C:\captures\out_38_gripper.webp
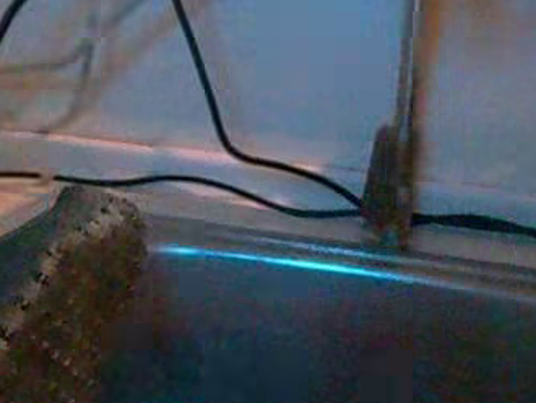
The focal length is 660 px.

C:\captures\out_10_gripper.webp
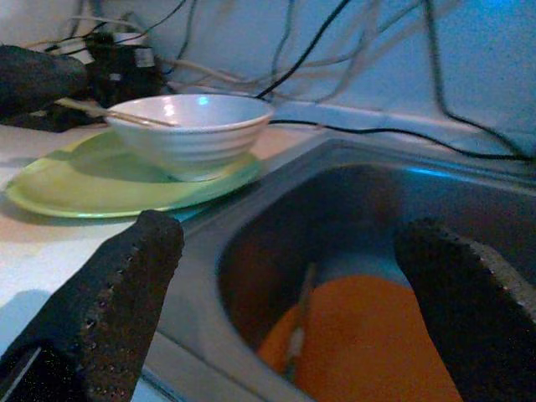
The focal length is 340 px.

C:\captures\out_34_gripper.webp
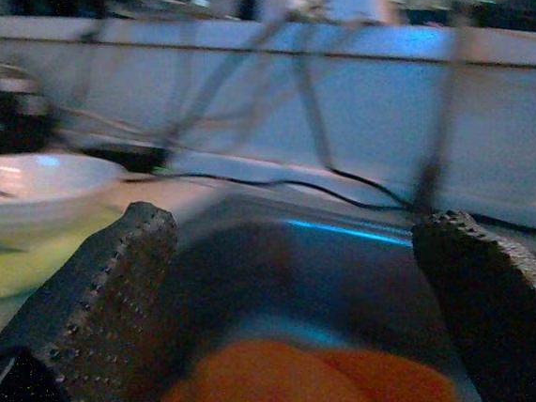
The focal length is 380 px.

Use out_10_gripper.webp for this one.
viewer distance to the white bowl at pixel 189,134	272 millimeters
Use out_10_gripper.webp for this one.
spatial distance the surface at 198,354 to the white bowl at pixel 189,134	171 millimeters
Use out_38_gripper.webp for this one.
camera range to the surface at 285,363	471 millimeters
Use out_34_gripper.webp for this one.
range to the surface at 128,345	73 millimeters
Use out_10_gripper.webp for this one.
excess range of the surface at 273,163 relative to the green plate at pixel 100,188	92 millimeters
